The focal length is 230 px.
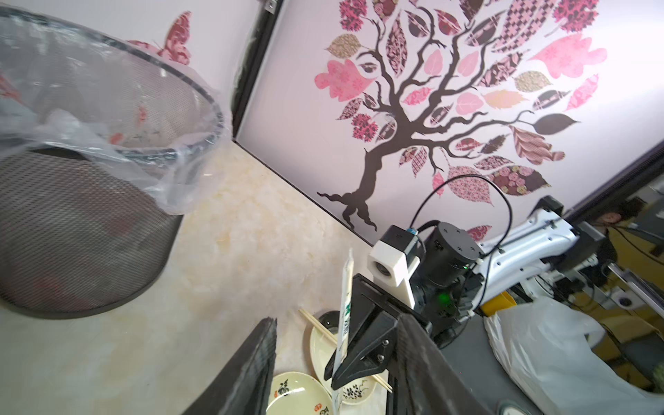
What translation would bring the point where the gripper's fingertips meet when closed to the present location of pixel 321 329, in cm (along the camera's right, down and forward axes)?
(-2.6, 18.7, 35.5)

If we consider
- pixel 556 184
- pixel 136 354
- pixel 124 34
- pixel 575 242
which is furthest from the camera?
pixel 556 184

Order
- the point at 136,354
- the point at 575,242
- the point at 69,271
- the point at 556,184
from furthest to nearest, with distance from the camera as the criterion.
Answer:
the point at 556,184 > the point at 575,242 > the point at 136,354 > the point at 69,271

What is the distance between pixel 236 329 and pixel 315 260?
0.249m

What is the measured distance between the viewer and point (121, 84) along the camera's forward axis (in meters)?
0.312

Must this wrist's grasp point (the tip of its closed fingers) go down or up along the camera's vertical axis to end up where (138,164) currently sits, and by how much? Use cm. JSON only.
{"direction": "up", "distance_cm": 7.6}

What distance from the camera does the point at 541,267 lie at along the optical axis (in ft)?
1.350

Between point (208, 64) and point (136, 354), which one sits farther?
point (208, 64)

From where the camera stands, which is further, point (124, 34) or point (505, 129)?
point (505, 129)

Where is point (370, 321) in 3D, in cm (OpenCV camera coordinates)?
(3.9, 12.4, 25.0)

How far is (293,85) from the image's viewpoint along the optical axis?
0.755 metres

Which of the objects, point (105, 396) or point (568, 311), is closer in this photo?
point (105, 396)

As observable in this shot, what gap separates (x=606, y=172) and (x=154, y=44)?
1119 millimetres

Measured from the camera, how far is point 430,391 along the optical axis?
0.219ft

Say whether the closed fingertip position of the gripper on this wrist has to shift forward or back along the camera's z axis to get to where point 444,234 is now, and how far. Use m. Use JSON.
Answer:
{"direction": "forward", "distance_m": 0.191}

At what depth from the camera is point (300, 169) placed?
33.77 inches

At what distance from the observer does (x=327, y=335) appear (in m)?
0.451

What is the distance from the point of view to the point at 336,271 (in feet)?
2.019

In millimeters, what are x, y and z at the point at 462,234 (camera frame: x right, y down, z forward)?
(168, 44, 306)

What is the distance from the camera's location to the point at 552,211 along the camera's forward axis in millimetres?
379

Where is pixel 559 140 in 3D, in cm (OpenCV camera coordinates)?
(58.9, -14.3, 60.5)

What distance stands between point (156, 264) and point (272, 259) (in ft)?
0.754

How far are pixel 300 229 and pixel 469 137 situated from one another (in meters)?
0.543

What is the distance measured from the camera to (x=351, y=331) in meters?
0.237

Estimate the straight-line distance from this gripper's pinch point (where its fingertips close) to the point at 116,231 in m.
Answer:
0.266

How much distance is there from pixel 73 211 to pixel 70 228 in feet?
0.071

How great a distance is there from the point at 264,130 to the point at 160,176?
0.674 metres
